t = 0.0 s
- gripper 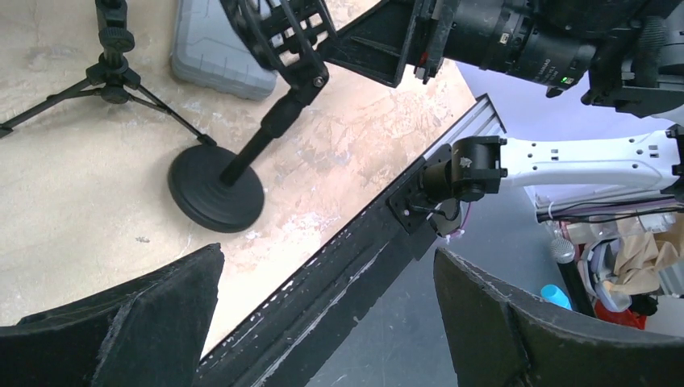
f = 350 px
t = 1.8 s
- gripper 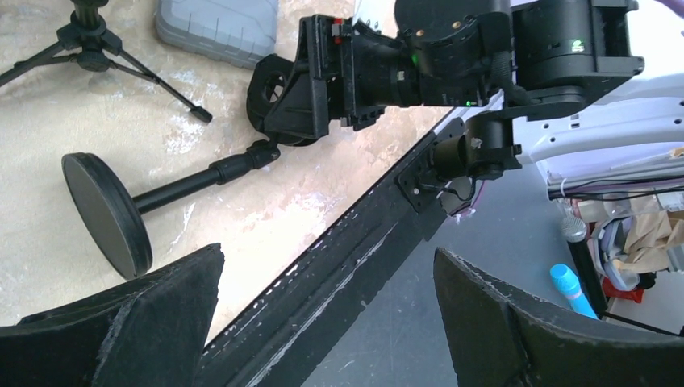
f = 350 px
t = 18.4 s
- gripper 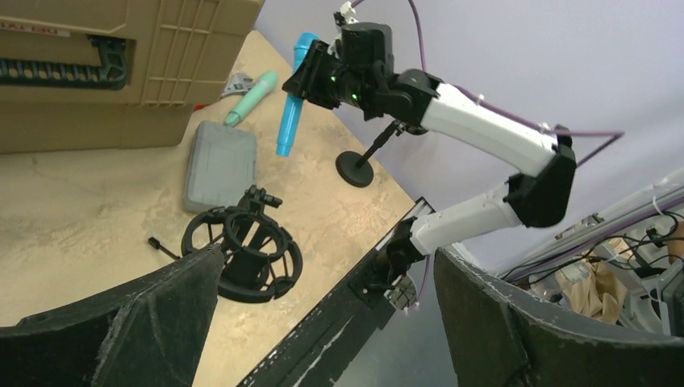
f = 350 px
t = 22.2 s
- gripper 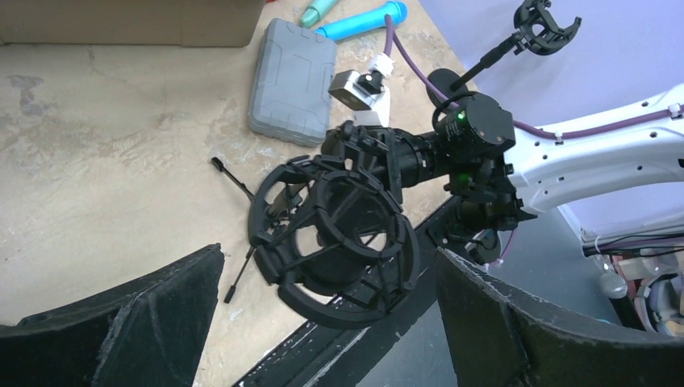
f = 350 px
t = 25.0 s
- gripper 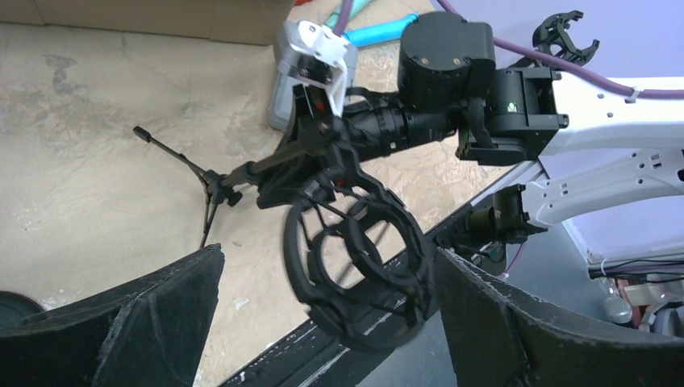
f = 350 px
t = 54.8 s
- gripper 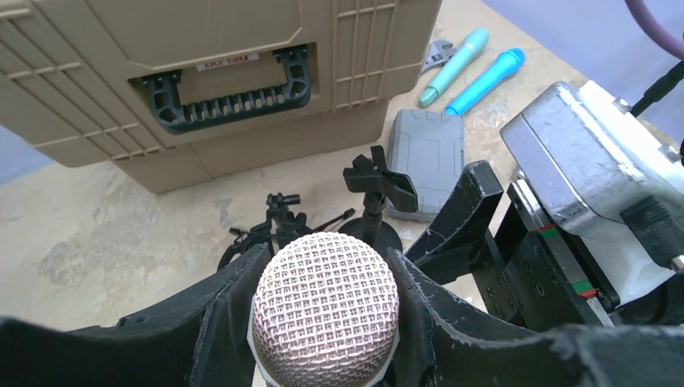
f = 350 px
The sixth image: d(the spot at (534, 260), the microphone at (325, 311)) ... 9.6 centimetres
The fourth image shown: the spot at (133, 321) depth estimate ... 8.3 centimetres
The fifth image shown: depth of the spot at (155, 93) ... 48.0 centimetres
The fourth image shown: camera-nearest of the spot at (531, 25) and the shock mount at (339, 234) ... the shock mount at (339, 234)
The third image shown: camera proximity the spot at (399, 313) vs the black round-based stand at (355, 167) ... the spot at (399, 313)
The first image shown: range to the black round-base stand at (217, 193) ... 38.8 centimetres
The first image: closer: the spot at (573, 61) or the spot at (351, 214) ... the spot at (573, 61)
